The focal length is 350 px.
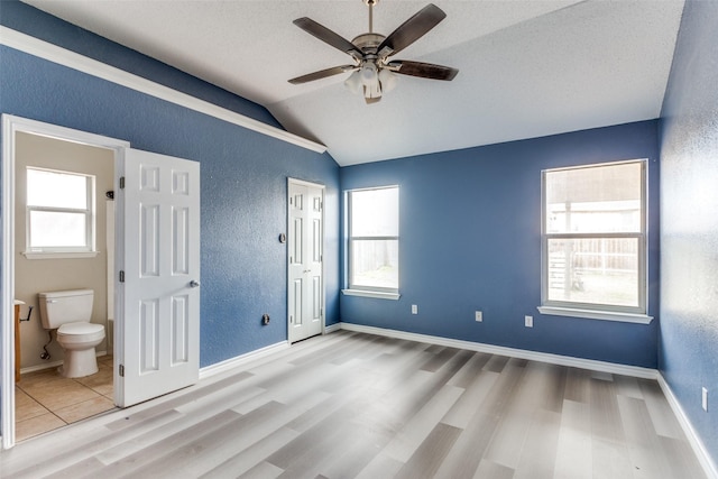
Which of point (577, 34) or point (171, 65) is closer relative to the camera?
point (577, 34)

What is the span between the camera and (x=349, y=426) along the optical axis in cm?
251

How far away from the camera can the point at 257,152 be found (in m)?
3.97

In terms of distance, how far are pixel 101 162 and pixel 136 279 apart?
2096 millimetres

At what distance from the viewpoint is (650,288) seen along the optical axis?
3.40m

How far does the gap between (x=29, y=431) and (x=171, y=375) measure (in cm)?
90

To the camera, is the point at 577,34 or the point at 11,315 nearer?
the point at 11,315

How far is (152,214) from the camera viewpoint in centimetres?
293

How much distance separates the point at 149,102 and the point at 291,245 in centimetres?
214

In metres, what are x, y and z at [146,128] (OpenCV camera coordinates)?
(-1.81, -0.94, 2.98)

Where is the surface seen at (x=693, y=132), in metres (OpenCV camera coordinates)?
(2.10, -0.67, 2.20)

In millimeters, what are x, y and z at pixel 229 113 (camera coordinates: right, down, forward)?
(-1331, -1290, 3598)

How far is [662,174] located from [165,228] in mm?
4475

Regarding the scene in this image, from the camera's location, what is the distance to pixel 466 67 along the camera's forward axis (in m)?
3.21

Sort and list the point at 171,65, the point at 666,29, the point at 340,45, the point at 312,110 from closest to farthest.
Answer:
the point at 340,45, the point at 666,29, the point at 171,65, the point at 312,110

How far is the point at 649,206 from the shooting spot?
3.41 meters

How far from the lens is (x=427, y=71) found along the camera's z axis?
7.99 ft

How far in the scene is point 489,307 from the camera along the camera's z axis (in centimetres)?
421

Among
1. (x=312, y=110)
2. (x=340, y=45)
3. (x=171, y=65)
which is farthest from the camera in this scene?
(x=312, y=110)

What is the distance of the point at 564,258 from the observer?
387cm

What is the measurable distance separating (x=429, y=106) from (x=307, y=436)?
3.34 meters

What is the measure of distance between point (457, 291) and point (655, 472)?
2557 millimetres

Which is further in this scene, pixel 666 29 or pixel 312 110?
pixel 312 110
